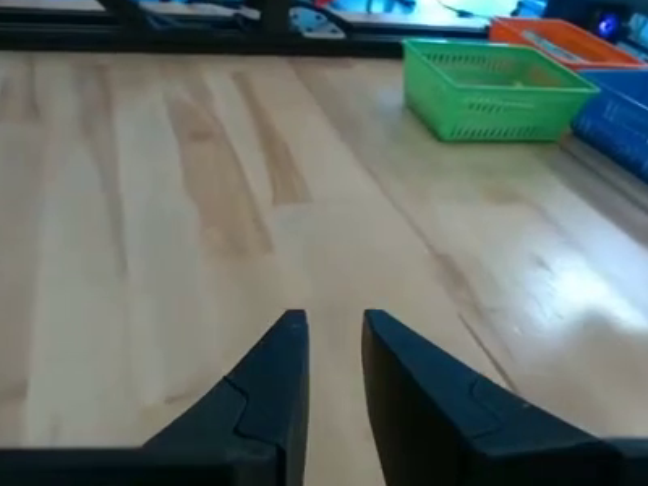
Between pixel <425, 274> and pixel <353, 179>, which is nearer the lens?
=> It looks like pixel <425, 274> is nearer.
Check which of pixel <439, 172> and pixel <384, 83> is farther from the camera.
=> pixel <384, 83>
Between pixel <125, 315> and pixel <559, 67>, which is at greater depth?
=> Pixel <559, 67> sits farther back.
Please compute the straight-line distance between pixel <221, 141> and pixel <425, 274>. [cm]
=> It comes to 19.5 cm.
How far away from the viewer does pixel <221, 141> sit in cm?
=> That's 41.3 cm.
